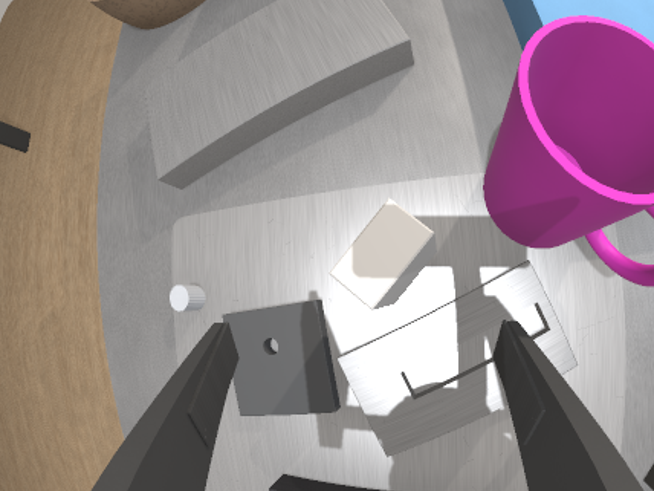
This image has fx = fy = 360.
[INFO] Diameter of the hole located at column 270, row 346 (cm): 1
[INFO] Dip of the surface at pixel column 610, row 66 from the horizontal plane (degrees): 90
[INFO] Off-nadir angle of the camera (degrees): 19
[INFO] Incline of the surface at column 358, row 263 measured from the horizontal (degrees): 0
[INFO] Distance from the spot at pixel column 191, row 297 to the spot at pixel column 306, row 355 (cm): 9
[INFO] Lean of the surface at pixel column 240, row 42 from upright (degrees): 90
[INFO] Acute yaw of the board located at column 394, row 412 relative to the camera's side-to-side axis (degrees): 26
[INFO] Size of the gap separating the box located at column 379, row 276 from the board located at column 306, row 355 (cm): 3
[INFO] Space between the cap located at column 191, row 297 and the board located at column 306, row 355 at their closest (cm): 2
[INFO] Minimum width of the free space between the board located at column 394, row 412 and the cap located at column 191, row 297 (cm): 10
